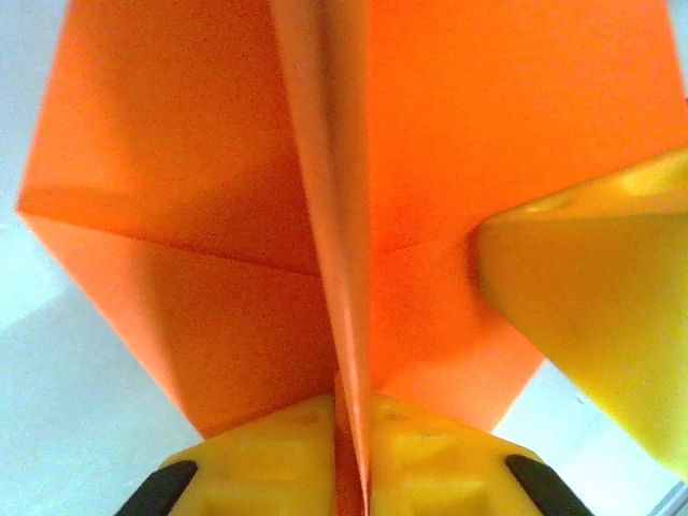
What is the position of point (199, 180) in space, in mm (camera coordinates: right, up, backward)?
(-23, 12, -67)

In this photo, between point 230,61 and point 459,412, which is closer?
point 230,61

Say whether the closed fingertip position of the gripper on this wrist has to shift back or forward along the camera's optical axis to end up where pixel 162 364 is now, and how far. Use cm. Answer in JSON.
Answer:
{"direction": "back", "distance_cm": 1.9}

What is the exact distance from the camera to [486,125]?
0.076 meters

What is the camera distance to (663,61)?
8.5 cm

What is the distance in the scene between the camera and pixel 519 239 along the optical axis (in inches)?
2.64

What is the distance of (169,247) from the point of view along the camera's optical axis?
69 mm

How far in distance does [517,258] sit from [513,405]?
0.073m

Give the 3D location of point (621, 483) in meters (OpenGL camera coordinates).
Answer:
(0.112, -0.091, -0.169)

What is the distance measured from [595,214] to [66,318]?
0.079 m

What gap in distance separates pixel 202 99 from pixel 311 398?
0.196 feet

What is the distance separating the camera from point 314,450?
0.219 ft

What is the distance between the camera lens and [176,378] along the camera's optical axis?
0.077 meters

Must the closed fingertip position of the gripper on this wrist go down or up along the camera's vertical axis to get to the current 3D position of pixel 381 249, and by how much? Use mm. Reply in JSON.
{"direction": "up", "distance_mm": 36}

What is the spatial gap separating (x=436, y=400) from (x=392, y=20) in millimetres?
78

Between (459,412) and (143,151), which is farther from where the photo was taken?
(459,412)

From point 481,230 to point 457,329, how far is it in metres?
0.023

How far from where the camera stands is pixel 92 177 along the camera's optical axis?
0.062m

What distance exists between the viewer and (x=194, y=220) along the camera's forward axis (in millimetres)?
69

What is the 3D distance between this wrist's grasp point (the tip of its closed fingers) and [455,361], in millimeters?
26

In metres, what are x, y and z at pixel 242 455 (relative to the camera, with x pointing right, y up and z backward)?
(-0.016, -0.031, -0.067)

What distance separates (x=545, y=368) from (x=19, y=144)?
134mm

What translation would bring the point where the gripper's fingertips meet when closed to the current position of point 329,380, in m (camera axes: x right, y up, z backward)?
(-0.005, 0.010, 0.007)

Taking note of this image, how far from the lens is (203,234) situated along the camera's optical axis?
0.231 ft
